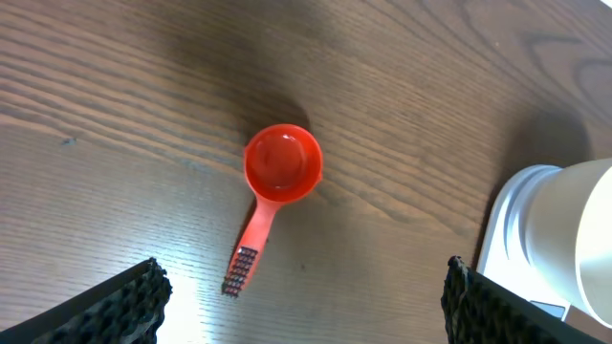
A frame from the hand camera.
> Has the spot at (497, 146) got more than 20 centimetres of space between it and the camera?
yes
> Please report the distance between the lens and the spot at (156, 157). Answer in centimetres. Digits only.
24.9
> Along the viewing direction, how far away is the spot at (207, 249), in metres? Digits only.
0.265
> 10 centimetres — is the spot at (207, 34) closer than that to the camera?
no
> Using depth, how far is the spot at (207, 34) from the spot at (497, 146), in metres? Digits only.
0.338
